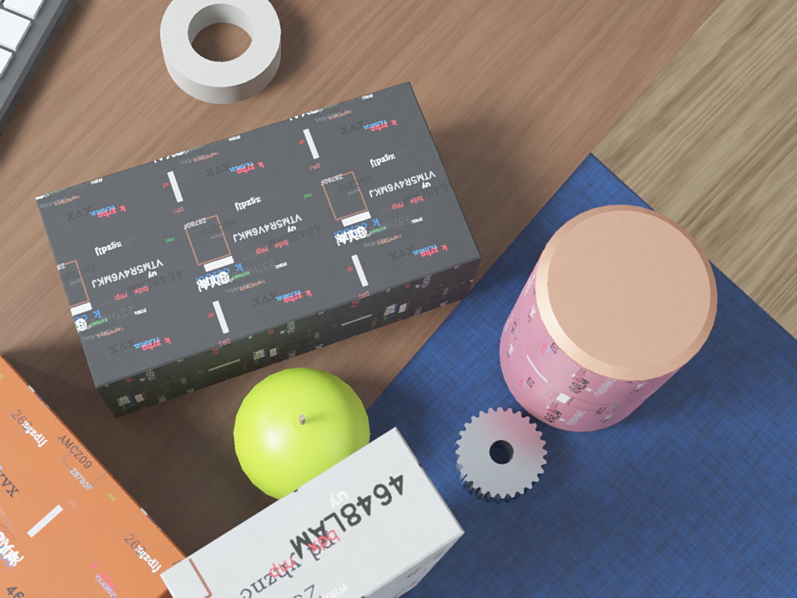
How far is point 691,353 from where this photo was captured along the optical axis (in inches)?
20.70

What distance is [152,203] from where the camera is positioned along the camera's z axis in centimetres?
57.6

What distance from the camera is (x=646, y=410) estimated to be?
62.9 cm

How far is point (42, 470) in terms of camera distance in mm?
522

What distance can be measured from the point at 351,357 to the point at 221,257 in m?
0.089

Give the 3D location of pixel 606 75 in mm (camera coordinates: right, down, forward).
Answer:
(106, -114, 678)

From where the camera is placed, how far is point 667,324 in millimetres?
526

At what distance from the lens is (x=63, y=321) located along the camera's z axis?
0.621 metres

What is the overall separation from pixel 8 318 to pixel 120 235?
0.087m

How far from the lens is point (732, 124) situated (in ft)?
4.789

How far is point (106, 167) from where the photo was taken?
0.645 metres

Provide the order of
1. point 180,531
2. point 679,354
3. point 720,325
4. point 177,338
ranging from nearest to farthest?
point 679,354, point 177,338, point 180,531, point 720,325

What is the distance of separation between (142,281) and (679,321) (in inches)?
8.83

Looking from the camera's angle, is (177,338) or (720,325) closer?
(177,338)

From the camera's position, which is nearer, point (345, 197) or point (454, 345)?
point (345, 197)

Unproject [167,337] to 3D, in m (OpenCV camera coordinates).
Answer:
(-0.097, 0.016, 0.558)

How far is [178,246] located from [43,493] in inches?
4.71
